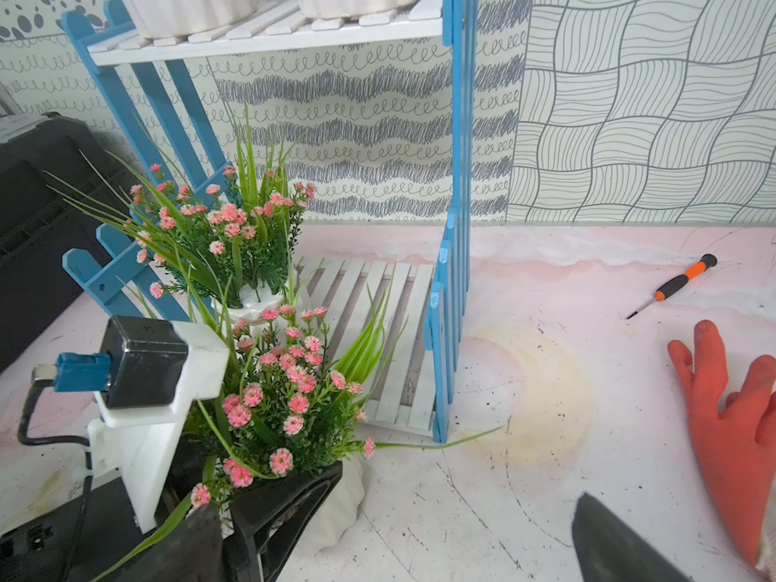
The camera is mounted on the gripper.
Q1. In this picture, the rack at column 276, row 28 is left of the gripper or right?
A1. For the rack at column 276, row 28, it's left.

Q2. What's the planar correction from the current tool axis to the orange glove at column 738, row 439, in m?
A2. Go 0.264 m to the right and 0.114 m down.

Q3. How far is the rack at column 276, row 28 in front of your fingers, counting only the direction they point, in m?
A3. Still 0.215 m.

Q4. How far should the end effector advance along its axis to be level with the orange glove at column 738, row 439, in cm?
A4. 14.7 cm or so.

